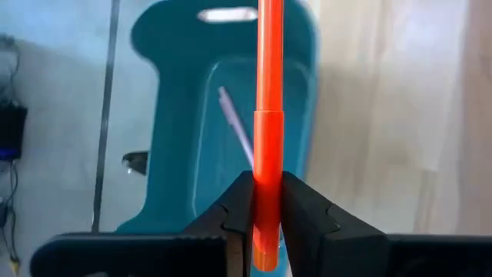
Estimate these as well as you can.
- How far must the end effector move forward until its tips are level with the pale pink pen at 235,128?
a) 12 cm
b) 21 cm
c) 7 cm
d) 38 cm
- b
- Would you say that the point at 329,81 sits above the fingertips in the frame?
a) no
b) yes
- b
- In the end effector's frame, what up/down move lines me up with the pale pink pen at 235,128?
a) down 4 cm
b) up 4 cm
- a
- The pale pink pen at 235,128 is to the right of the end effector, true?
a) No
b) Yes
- a
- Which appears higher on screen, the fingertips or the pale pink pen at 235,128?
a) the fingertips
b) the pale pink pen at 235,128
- b
